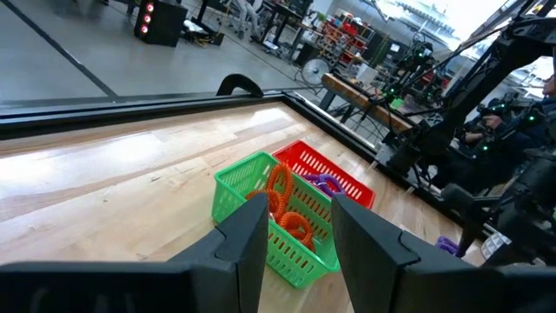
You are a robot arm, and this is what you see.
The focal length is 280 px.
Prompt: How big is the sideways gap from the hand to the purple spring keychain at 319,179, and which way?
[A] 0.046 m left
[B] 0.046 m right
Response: [B]

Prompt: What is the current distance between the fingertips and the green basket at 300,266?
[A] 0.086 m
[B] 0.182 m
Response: [B]

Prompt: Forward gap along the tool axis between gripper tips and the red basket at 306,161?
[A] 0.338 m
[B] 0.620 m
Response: [A]

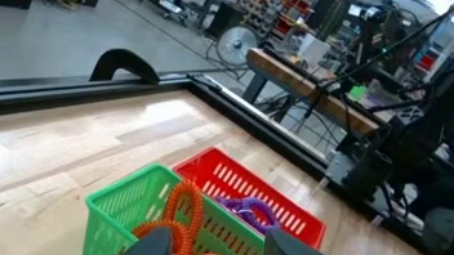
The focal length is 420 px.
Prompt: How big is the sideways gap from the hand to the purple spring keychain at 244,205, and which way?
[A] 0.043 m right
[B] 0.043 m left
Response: [A]

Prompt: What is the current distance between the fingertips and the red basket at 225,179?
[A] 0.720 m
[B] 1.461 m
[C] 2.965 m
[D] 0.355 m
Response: [D]

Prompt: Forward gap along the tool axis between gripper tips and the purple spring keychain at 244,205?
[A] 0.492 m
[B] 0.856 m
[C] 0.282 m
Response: [C]

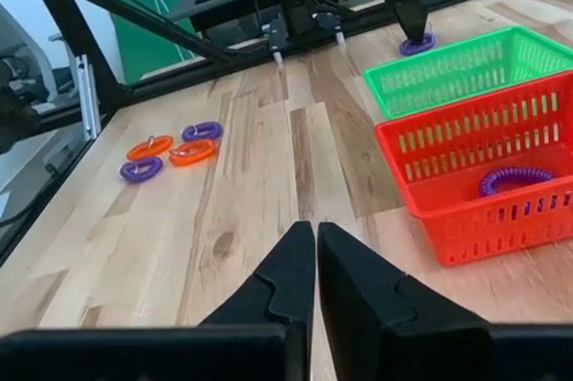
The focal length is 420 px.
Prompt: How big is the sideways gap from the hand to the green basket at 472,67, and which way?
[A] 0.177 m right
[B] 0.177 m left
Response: [A]

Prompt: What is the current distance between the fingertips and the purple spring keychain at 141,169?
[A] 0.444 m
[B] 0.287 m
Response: [A]

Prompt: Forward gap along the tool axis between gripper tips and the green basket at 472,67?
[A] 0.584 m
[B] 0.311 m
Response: [B]

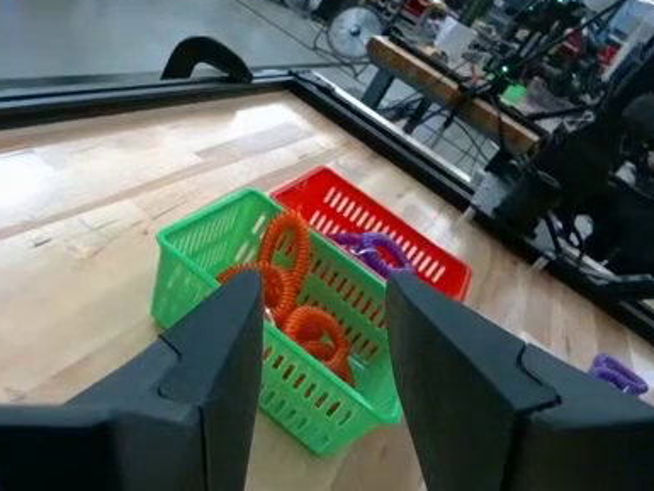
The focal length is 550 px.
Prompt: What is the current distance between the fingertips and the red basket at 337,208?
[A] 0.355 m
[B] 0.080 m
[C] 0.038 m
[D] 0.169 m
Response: [A]

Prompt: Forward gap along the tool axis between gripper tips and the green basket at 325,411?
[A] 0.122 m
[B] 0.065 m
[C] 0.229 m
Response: [A]

